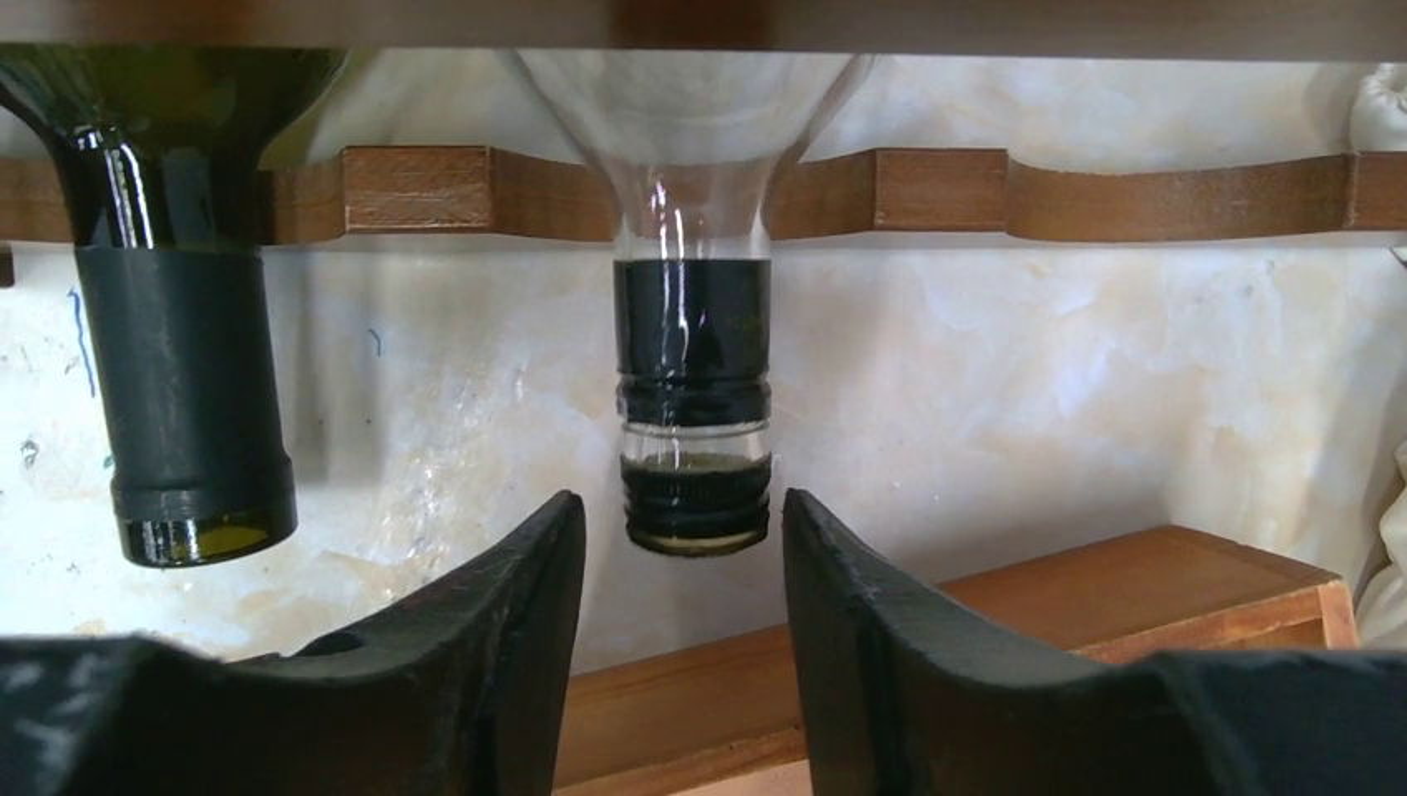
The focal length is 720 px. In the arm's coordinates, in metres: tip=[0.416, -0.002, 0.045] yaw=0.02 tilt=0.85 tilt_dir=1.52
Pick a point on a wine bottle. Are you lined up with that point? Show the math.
Wine bottle: at (158, 120)
Going straight down, the gripper lands at: (684, 501)
Error right in the picture ≈ -0.090 m
Error up in the picture ≈ 0.068 m
Picture right, in the arm's axes = (cos(yaw), sin(yaw)) = (cos(0.02), sin(0.02)) = (1.000, 0.020)
Picture up, in the arm's axes = (-sin(yaw), cos(yaw)) = (-0.020, 1.000)
Move = error right * picture right + error up * picture up = -0.090 * (1.000, 0.020) + 0.068 * (-0.020, 1.000) = (-0.091, 0.066) m
Goal = tip + move = (0.416, -0.002) + (-0.091, 0.066) = (0.325, 0.064) m
Distance to move = sqrt((-0.091)^2 + 0.066^2) = 0.112 m
Lined up (within 0.02 m)? 0.112 >= 0.02, so no
